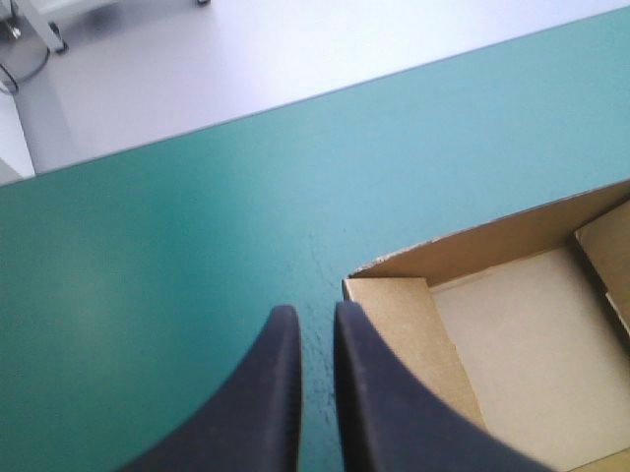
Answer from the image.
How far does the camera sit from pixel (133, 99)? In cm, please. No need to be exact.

around 133 centimeters

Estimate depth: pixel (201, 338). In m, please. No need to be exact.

around 0.47 meters

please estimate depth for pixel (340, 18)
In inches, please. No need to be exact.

around 55 inches

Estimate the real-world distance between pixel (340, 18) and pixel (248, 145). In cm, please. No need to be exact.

around 97 centimeters

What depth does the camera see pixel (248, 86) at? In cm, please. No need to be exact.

around 132 centimeters

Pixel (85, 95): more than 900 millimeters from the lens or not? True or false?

true

